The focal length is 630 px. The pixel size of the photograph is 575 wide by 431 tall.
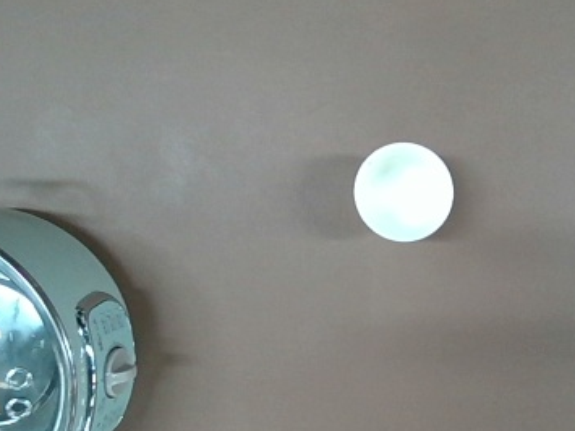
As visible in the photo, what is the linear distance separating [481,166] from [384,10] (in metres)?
0.163

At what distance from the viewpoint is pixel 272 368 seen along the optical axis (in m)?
0.583

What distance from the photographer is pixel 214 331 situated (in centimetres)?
58.9

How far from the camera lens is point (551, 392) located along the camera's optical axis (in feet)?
1.814

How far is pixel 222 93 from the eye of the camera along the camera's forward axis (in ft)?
1.919

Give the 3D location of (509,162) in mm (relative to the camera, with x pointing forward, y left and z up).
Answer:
(556, -202, 48)

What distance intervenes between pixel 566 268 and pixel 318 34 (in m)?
0.309

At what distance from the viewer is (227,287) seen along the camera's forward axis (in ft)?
1.927

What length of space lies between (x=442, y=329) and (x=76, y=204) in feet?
1.160

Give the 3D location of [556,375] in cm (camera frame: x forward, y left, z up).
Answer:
(55.2, -25.2, -14.9)

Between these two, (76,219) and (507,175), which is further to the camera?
(76,219)

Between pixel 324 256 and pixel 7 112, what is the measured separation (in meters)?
0.312

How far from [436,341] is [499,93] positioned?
23.3 centimetres

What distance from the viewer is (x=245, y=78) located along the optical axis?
1.911ft

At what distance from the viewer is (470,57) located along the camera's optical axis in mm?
559

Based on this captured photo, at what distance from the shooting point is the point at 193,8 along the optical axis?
587 mm

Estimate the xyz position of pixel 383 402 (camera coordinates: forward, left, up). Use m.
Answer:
(0.572, -0.089, -0.176)

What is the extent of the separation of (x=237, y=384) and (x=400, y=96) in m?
0.305

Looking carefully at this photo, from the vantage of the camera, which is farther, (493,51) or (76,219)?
(76,219)

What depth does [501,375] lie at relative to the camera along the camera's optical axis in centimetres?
55.9

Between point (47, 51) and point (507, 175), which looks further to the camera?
point (47, 51)
